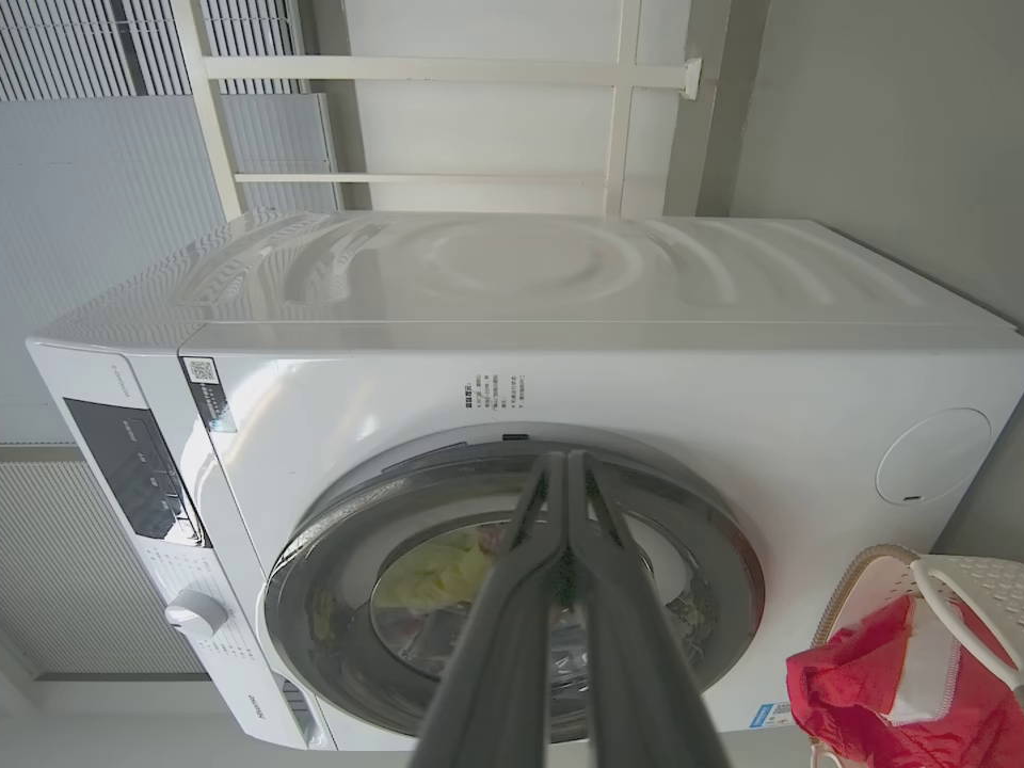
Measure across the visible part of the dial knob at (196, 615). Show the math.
Real span ≈ 4.9 cm
Edge pixels: (176, 597), (215, 632)
Apparent span = √((215 - 176)² + (632 - 597)²) = 52 px
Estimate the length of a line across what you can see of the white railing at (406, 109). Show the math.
Real span ≈ 75.6 cm
Edge pixels: (196, 109), (629, 109)
Apparent span = 629 - 196 = 433 px
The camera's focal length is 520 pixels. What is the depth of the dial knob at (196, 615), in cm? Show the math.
Depth = focal length · real span / apparent span = 520 · 4.9 / 52 = 49.0 cm
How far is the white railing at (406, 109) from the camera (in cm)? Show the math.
Depth = focal length · real span / apparent span = 520 · 75.6 / 433 = 90.8 cm
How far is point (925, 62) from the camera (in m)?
0.534
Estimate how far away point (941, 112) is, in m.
0.518
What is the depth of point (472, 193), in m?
1.104
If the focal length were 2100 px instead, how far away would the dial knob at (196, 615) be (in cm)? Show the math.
Depth = focal length · real span / apparent span = 2100 · 4.9 / 52 = 197.9 cm
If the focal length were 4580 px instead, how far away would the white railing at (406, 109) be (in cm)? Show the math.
Depth = focal length · real span / apparent span = 4580 · 75.6 / 433 = 799.6 cm
